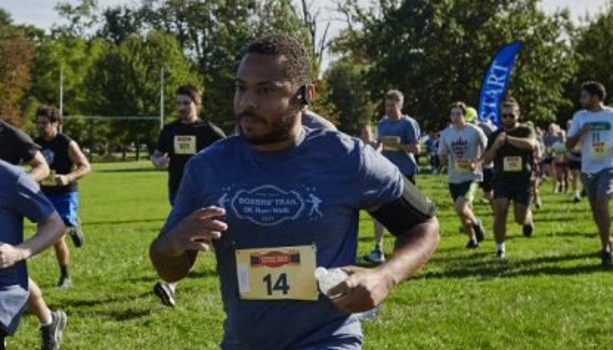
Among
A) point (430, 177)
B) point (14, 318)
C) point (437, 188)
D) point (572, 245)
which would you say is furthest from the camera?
point (430, 177)

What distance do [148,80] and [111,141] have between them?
9901mm

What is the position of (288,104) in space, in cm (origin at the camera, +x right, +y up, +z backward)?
(-6, 26, -312)

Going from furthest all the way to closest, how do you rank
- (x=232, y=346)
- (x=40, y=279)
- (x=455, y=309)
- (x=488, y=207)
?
(x=488, y=207)
(x=40, y=279)
(x=455, y=309)
(x=232, y=346)

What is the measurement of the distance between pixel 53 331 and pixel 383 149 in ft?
20.0

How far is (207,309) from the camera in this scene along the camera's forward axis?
28.2ft

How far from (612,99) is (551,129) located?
2956 cm

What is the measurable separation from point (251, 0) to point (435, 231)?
61.3 m

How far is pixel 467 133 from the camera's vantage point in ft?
42.2

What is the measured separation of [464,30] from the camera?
45815 mm

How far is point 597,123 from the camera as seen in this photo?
11384 millimetres

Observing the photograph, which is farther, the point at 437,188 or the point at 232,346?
the point at 437,188

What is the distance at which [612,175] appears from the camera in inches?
439

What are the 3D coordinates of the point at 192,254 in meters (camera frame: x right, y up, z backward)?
(-0.42, -0.30, -3.17)

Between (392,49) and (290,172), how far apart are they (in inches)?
1756

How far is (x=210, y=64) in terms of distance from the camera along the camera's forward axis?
6740 centimetres

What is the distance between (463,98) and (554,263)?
116 feet

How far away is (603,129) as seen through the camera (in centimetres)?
1131

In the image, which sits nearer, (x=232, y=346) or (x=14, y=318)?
(x=232, y=346)

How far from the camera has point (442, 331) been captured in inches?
296

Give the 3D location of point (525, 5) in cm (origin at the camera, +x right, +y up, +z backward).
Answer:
(1177, 915, -4692)

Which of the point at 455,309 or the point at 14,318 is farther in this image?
the point at 455,309

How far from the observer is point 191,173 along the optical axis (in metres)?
3.29
